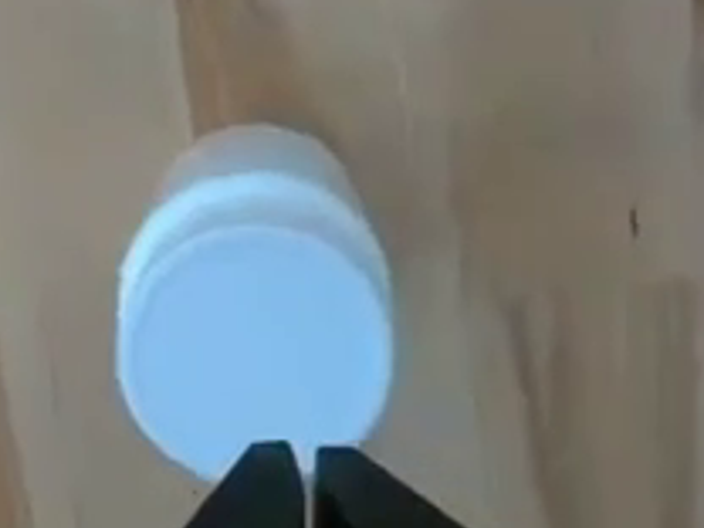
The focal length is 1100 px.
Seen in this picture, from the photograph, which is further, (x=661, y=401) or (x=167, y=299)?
(x=661, y=401)

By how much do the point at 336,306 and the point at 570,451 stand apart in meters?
0.104

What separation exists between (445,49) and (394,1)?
0.013 m

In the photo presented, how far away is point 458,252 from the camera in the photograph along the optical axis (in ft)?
0.707

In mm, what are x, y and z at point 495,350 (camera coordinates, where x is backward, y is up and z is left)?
(-222, -17, -28)

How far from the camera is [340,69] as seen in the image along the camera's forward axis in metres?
0.204

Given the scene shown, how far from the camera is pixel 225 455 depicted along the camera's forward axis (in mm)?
144

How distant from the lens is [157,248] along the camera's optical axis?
0.475ft

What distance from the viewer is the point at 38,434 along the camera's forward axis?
0.216 metres

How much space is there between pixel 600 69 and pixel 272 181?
0.082m

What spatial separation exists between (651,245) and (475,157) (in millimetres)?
39

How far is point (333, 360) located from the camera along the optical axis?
0.143 m

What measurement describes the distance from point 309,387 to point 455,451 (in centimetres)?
9.0

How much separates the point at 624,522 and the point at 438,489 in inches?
1.57

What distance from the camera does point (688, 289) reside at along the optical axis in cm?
22.2

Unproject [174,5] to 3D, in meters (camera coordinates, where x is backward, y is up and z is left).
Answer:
(-0.198, 0.047, 0.033)

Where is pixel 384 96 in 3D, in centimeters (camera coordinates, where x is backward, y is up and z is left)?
(-20.6, 3.1, -0.5)

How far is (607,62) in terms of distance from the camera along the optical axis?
20.9cm

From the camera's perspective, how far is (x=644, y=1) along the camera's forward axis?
0.207 m
